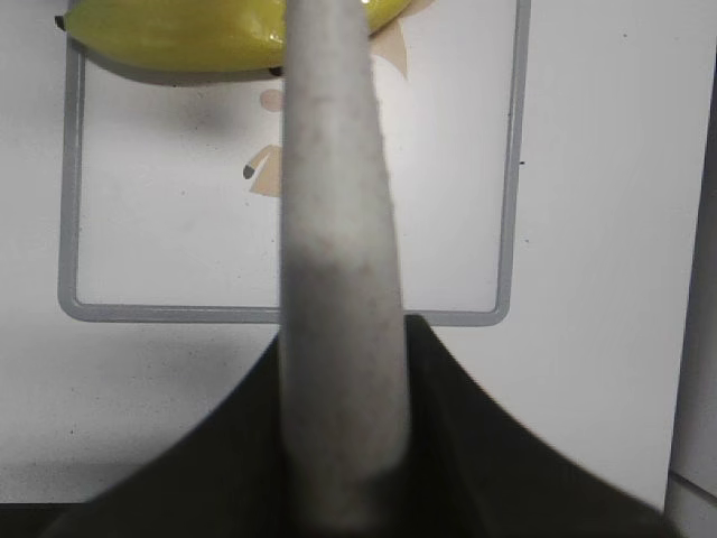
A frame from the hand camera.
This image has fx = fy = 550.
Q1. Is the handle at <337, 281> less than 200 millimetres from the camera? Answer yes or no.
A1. Yes.

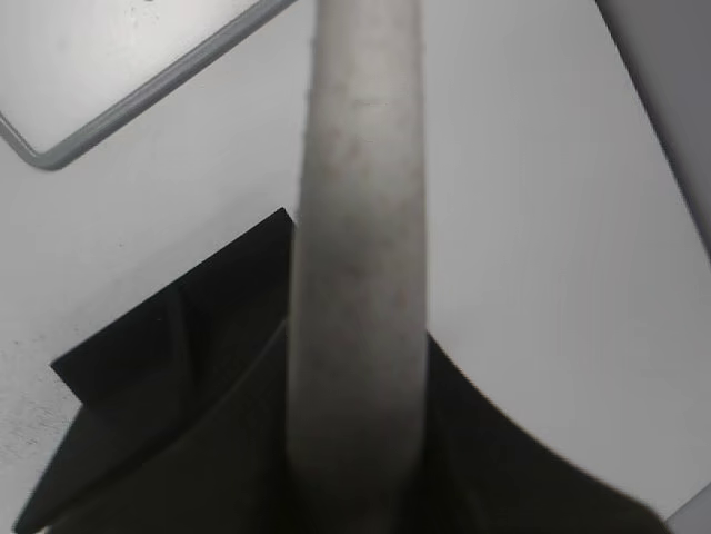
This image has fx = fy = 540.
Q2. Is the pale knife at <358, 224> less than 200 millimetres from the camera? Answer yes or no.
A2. Yes.

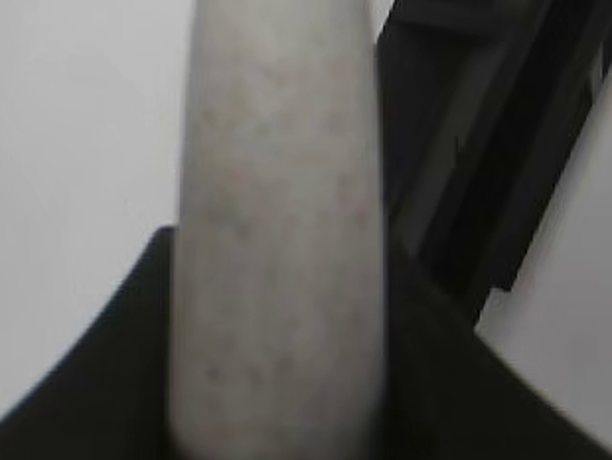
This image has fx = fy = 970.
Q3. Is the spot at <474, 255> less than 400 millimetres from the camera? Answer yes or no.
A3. Yes.

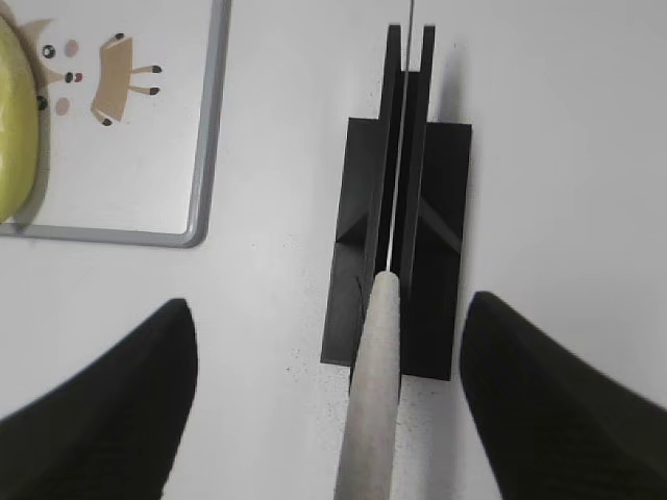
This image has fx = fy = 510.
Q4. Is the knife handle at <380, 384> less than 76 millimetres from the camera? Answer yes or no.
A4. No.

